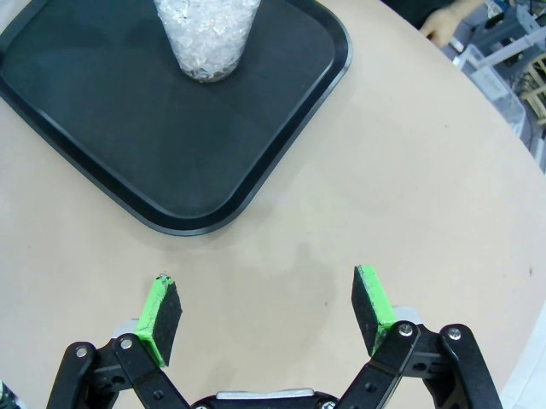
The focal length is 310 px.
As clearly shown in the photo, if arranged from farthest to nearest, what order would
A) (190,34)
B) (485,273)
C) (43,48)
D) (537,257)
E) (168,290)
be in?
(537,257)
(485,273)
(43,48)
(190,34)
(168,290)

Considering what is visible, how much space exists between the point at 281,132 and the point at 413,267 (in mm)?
177

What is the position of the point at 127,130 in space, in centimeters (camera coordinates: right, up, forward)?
(-12.2, 6.9, 23.3)

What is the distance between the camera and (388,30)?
0.946ft

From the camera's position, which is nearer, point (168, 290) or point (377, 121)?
point (168, 290)

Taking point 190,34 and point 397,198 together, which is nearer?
point 190,34

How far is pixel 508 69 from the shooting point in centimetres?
135.6

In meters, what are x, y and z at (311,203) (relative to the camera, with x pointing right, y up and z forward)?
(0.032, 0.008, 0.260)

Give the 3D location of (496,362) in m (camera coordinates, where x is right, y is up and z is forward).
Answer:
(0.291, -0.195, 0.293)

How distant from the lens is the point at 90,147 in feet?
0.746

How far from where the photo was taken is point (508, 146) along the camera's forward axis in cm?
31.1

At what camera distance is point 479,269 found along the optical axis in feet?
0.950

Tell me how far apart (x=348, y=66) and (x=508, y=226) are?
27.1 cm

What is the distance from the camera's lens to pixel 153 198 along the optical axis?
0.771ft

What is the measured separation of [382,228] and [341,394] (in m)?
0.163

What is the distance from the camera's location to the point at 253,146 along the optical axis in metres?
0.251

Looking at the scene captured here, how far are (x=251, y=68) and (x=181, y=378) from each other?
0.914 feet

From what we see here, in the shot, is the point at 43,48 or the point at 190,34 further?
the point at 43,48

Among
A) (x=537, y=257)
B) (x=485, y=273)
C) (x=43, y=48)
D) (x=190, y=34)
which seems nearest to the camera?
(x=190, y=34)

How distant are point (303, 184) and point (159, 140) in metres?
0.126

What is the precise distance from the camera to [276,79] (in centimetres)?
25.8

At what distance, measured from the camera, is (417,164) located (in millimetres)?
281

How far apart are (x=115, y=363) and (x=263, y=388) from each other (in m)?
0.199
